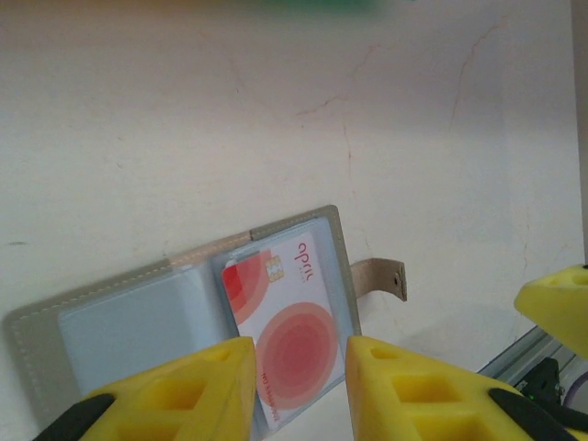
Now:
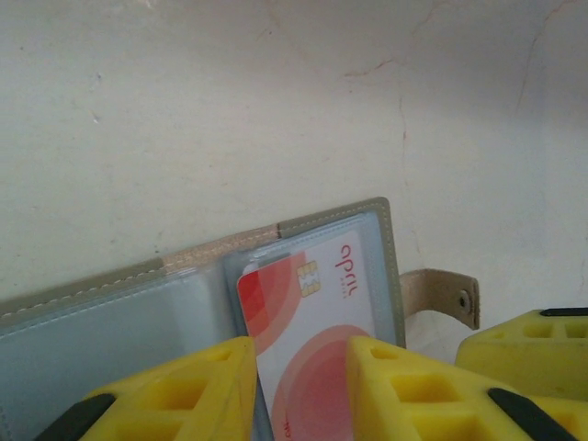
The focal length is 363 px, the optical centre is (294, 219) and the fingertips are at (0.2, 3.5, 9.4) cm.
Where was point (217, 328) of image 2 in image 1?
[208, 307]
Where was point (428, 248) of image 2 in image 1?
[375, 242]
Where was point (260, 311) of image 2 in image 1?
[239, 293]
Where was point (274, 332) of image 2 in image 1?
[250, 307]
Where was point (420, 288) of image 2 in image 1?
[369, 273]
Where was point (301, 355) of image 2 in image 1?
[272, 324]
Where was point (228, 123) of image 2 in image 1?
[210, 160]
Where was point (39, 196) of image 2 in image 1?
[85, 222]
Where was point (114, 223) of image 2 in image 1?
[133, 237]
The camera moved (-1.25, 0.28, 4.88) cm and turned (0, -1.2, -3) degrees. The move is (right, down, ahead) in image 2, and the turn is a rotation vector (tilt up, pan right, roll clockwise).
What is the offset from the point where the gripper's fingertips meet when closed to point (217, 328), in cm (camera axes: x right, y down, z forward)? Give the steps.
In image 1: (208, 307)
Lens distortion: small
With the camera's turn undone = (208, 307) rotated by (0, 1.2, 3) degrees = (212, 302)
Shift in y = 302 − 328 = -26 px
Pixels from centre = 302 − 219 = 83 px
Depth = (focal length × move down − pixels from centre × move ahead) / shift = (363 × 0.28 − 83 × 4.88) / (-26) = (101.64 − 405.04) / (-26) = -303.4 / (-26) = 11.7 cm
Right of the camera = (x − centre x) × depth / focal length = (217 − 294) × 11.7 / 363 = -2.5 cm
Down from the camera = (y − centre y) × depth / focal length = (328 − 219) × 11.7 / 363 = 3.5 cm
From the fingertips = (right, down, depth) − fingertips = (-2.5, 3.5, 11.7) − (0.2, 3.5, 9.4) = (-2.7, 0.0, 2.3) cm
If I closed now, would that point be between the fingertips? no
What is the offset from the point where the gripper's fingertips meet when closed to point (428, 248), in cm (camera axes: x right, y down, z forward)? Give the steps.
In image 1: (375, 242)
Lens distortion: small
With the camera's turn undone = (375, 242) rotated by (0, 1.2, 3) degrees = (382, 247)
Shift in x = 382 − 428 = -46 px
Pixels from centre = 382 − 294 = 88 px
Depth = (focal length × move right − pixels from centre × move ahead) / shift = (363 × (-1.25) − 88 × 4.88) / (-46) = (-453.75 − 429.44) / (-46) = -883.19 / (-46) = 19.2 cm
Right of the camera = (x − centre x) × depth / focal length = (428 − 294) × 19.2 / 363 = 7.1 cm
Down from the camera = (y − centre y) × depth / focal length = (248 − 219) × 19.2 / 363 = 1.5 cm
From the fingertips = (right, down, depth) − fingertips = (7.1, 1.5, 19.2) − (0.2, 3.5, 9.4) = (6.9, -2.0, 9.8) cm
If I closed now, would that point be between the fingertips? no
